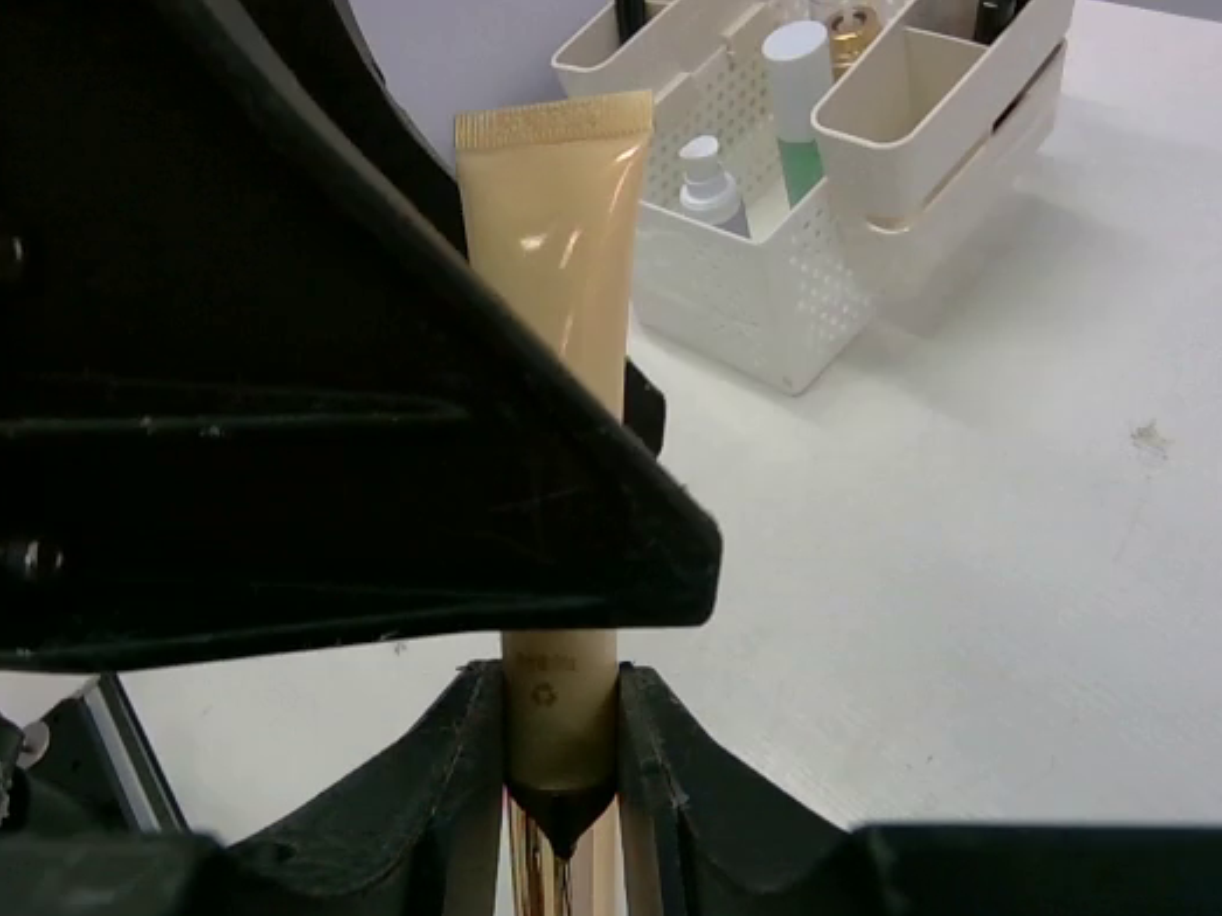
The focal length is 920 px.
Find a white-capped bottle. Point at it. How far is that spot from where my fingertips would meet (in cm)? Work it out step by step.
Where the fingertips would meet: at (559, 684), depth ≈ 14.9 cm
White-capped bottle: at (711, 190), depth ≈ 42.9 cm
Forward = object depth − fingertip depth = 42.9 − 14.9 = 28.0 cm
Right of the fingertips ≈ 7.1 cm
Down from the fingertips ≈ -19.1 cm
Straight-line distance = √(forward² + right² + down²) = √(28.0² + 7.1² + (-19.1)²) = 34.6 cm
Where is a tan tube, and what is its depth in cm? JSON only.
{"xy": [554, 171], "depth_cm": 12.3}
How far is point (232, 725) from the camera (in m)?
0.48
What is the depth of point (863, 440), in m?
0.44
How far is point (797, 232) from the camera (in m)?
0.39
